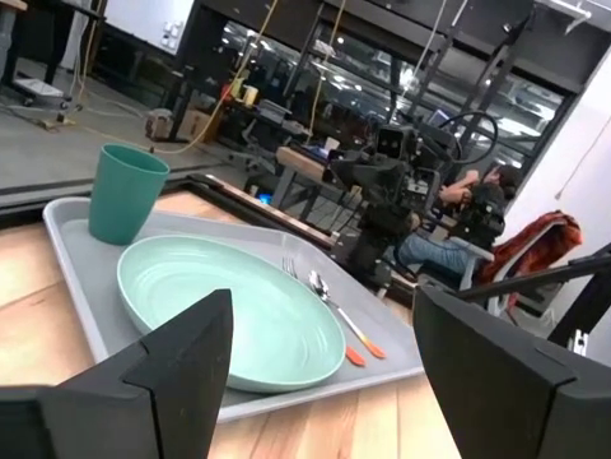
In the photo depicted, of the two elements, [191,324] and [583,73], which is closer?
[191,324]

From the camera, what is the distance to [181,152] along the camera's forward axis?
13.850 feet

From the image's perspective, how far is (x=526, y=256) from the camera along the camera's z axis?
2.231m

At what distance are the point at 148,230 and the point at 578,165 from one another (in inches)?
186.04

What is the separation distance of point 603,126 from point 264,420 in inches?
194.06

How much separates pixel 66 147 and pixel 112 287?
323.0 cm

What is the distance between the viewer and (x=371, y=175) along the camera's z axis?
1.877 feet

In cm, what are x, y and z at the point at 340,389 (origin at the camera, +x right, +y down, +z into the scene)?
(3.3, 15.4, 39.8)

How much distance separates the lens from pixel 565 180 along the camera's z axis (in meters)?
4.268

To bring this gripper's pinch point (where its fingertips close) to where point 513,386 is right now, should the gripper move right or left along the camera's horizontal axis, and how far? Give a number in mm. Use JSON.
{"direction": "right", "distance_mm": 29}

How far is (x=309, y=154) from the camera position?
213.6 cm

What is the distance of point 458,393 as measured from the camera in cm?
8.4

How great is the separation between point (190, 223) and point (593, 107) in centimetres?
480.7

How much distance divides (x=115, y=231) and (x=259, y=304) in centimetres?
19.2

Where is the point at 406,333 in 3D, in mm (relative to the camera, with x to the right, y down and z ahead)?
(145, 150, 603)

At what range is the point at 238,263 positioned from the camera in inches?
22.87

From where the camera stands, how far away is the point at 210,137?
458.4 cm

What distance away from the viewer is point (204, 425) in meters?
0.080

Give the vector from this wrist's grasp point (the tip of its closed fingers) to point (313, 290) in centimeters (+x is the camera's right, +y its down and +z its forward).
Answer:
(0.7, 7.2, 52.4)

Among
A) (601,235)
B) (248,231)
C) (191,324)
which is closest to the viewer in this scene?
(191,324)

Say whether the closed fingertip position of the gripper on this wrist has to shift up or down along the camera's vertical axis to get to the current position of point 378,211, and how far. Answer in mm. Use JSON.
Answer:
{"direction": "up", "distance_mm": 52}

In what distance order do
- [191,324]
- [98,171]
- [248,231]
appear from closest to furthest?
1. [191,324]
2. [98,171]
3. [248,231]

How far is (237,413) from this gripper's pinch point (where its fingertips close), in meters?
0.238

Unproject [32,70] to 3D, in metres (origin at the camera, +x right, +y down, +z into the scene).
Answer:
(-2.660, -1.544, 3.851)

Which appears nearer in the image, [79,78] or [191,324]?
[191,324]

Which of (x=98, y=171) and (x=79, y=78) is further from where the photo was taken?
(x=79, y=78)

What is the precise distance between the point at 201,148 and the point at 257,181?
1990 millimetres
